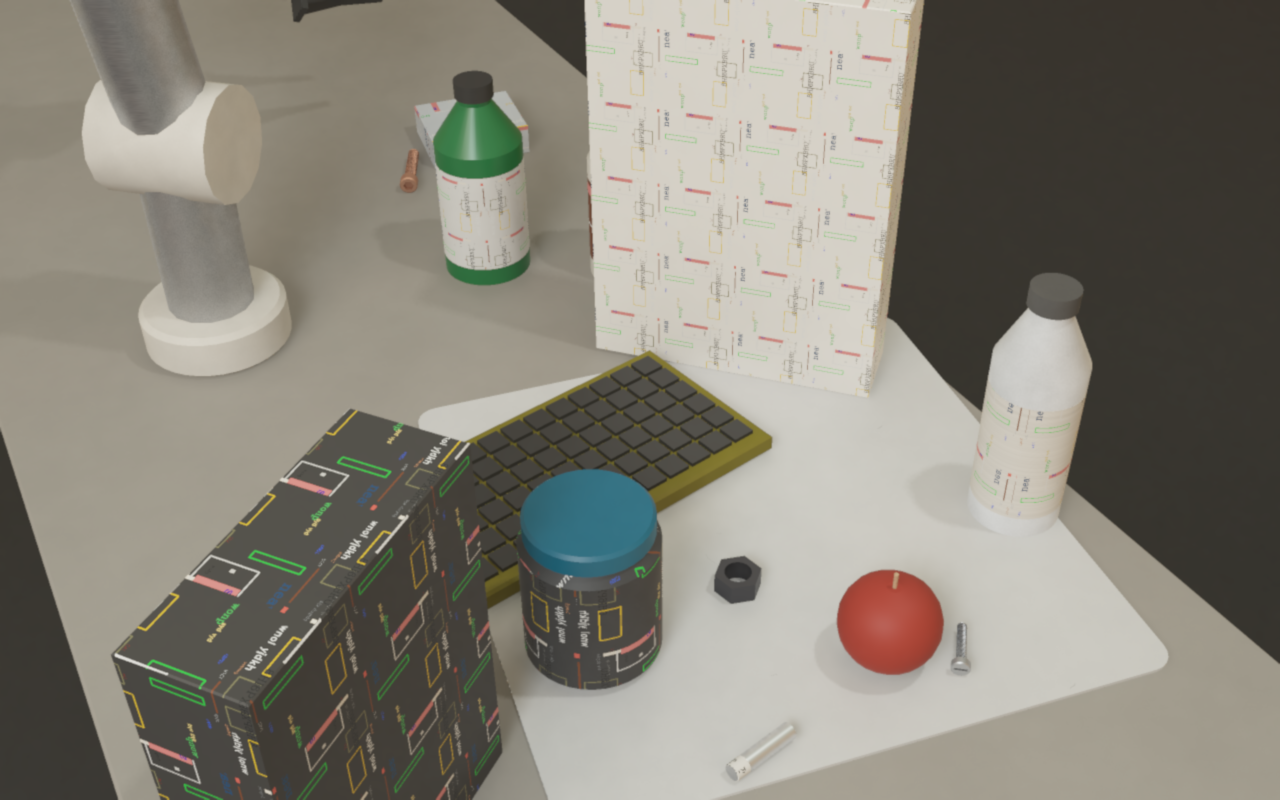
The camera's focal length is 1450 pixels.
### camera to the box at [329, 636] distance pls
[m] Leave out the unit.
0.582

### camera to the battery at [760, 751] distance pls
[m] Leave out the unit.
0.778

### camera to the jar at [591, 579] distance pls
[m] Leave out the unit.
0.770

